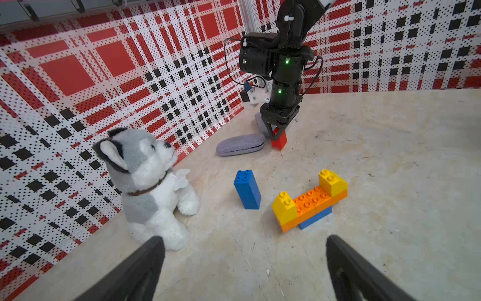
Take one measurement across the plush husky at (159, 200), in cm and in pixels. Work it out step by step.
True size ~ 23.6 cm
Edge pixels: (128, 129), (181, 248)
Apparent size = sqrt((181 - 128)**2 + (248 - 129)**2) = 130 px
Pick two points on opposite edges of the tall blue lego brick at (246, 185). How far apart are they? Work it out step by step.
True size ~ 8.3 cm
Edge pixels: (240, 170), (255, 208)
Apparent size = sqrt((255 - 240)**2 + (208 - 170)**2) = 41 px
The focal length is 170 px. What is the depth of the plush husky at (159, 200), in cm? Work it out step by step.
Depth = focal length * true size / apparent size = 170 * 23.6 / 130 = 30.9 cm
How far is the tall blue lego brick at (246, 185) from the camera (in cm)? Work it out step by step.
Depth = focal length * true size / apparent size = 170 * 8.3 / 41 = 34.4 cm
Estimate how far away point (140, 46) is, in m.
0.50
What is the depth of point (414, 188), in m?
0.29
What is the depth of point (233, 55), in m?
0.76
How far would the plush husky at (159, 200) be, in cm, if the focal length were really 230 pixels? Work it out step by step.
Depth = focal length * true size / apparent size = 230 * 23.6 / 130 = 41.8 cm
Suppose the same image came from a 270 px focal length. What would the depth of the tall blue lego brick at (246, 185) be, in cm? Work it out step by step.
Depth = focal length * true size / apparent size = 270 * 8.3 / 41 = 54.7 cm
